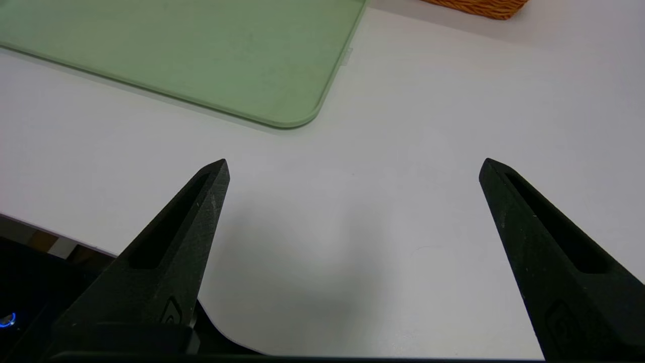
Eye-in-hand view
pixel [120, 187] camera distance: 25.9 centimeters
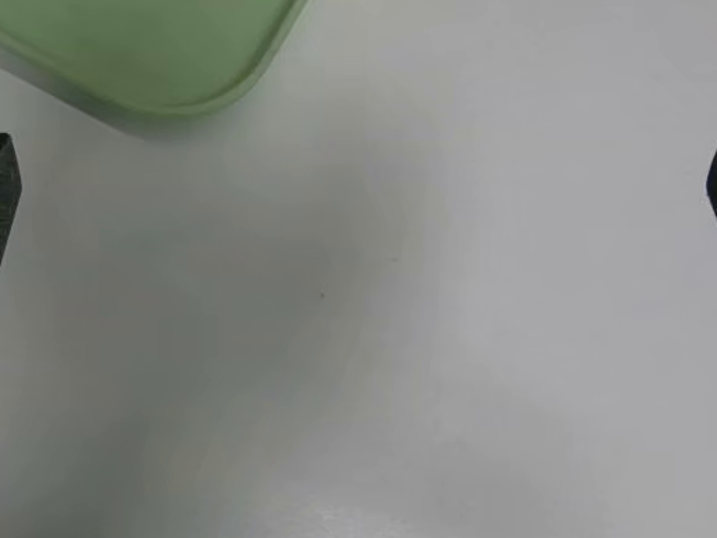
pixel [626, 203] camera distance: 29.6 centimeters
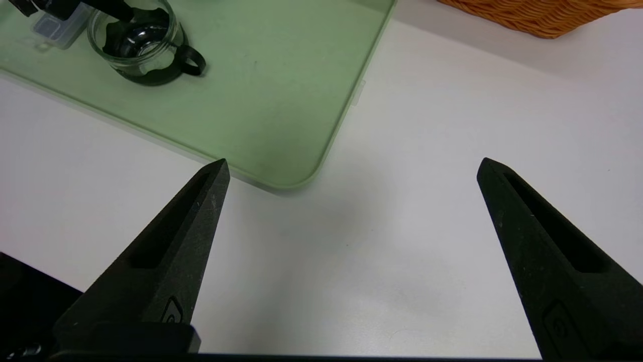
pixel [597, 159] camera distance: 30.7 centimeters
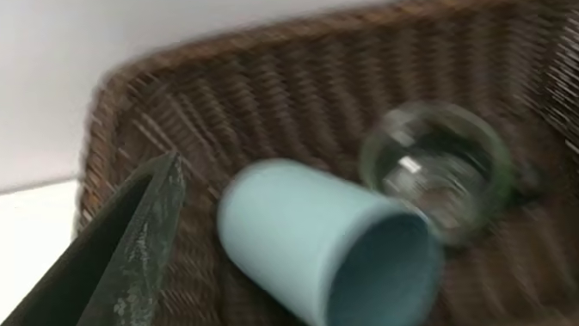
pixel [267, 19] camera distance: 31.4 centimeters
